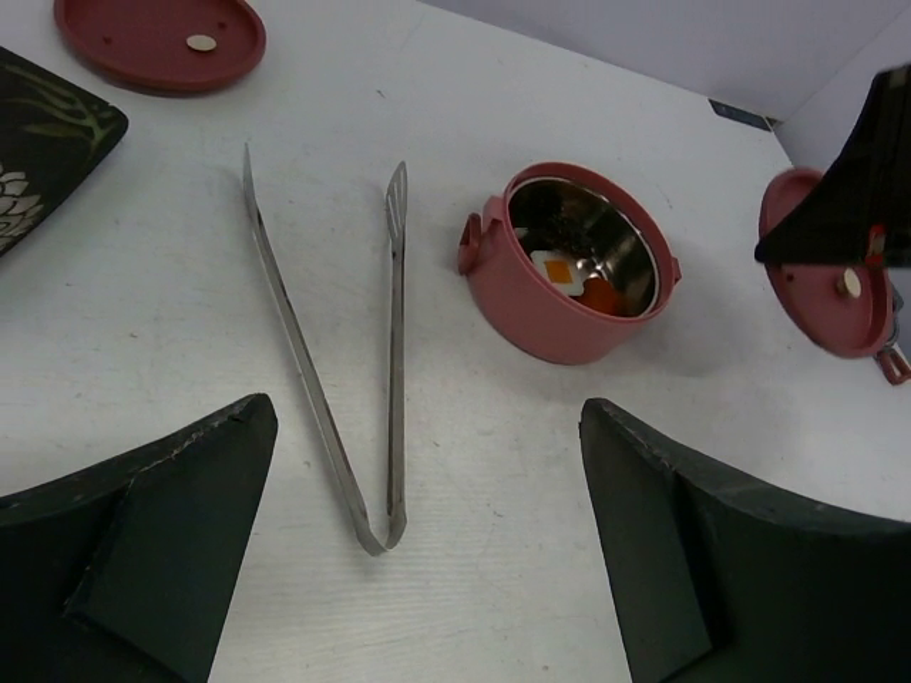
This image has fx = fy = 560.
Input: Which side of the fingers is the dark floral plate seen at 59,128 on, and how far over? Reply in plain English.
Output: That's 9.3 in left.
